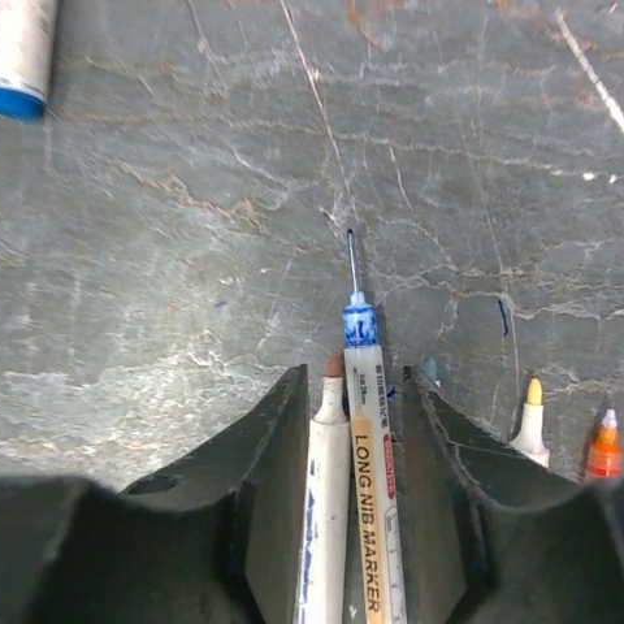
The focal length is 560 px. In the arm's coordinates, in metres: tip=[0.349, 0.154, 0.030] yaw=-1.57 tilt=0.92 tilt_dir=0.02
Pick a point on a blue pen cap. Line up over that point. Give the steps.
Blue pen cap: at (14, 104)
Going straight down, the gripper lands at: (358, 373)
Offset right in the image ≈ -0.102 m
Offset up in the image ≈ 0.080 m
Image right, in the arm's axes = (cos(yaw), sin(yaw)) = (cos(-1.57), sin(-1.57)) = (0.001, -1.000)
Image up, in the arm's axes = (-sin(yaw), cos(yaw)) = (1.000, 0.001)
Move = offset right × image right + offset up × image up = -0.102 × (0.001, -1.000) + 0.080 × (1.000, 0.001) = (0.080, 0.102) m
New position = tip + move = (0.349, 0.154) + (0.080, 0.102) = (0.429, 0.256) m
Distance to move = √(0.080² + 0.102²) = 0.130 m
Lined up to begin with (within 0.02 m)? 0.130 ≥ 0.02, so no
